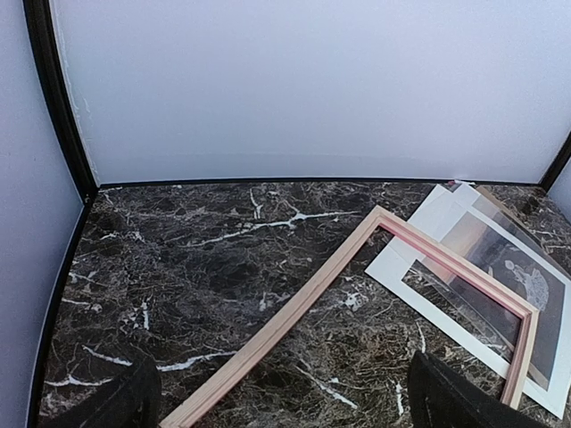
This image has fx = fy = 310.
- the spot at (x=196, y=395) distance from lens: 0.271m
- depth reading for the spot at (x=420, y=239): 0.445m
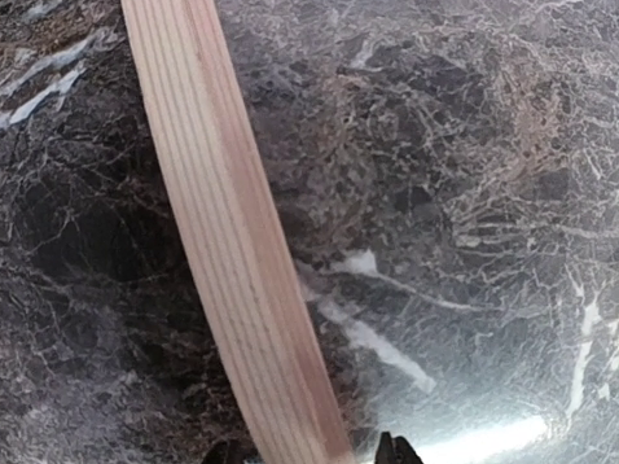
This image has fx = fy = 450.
- the spot at (x=510, y=231) distance from lens: 0.117m
- depth reading for the spot at (x=501, y=192): 0.117m
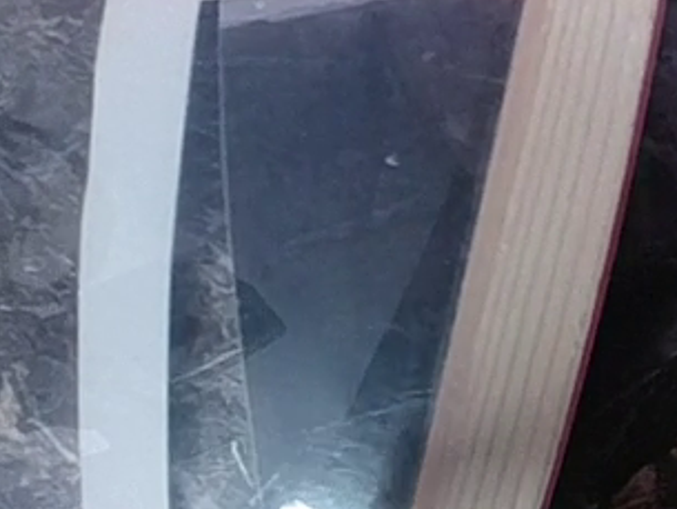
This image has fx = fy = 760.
- the spot at (x=544, y=321) distance from lens: 0.102m
- depth reading for the spot at (x=5, y=54): 0.170m
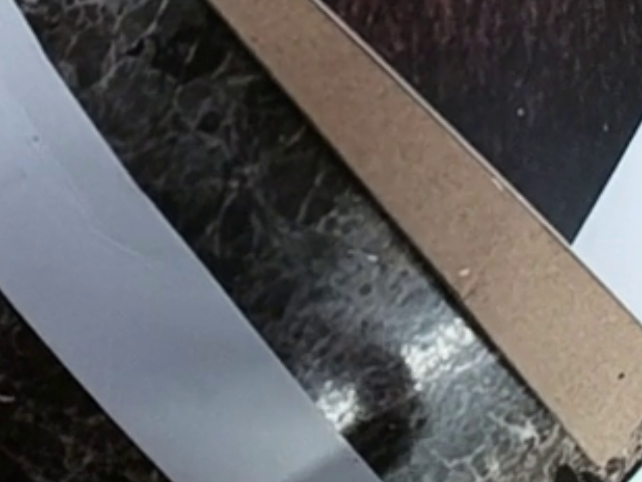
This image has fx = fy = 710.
- the spot at (x=167, y=239) distance from lens: 0.099m
- depth reading for the spot at (x=559, y=410): 0.126m
